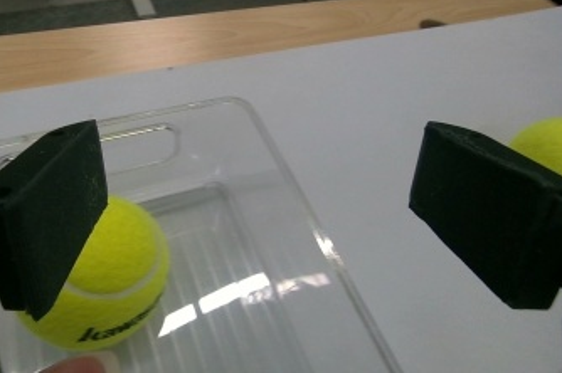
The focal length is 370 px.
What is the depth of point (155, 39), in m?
0.361
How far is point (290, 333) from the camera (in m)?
0.194
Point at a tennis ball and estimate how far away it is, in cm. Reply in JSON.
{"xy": [115, 284], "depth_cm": 13.4}
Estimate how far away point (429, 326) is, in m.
0.209
